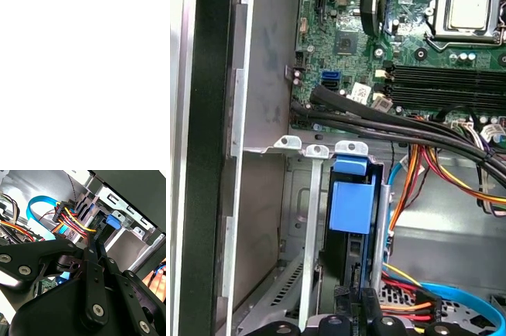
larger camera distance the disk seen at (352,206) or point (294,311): Point (294,311).
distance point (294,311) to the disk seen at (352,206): 10 cm.
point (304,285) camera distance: 17 cm.
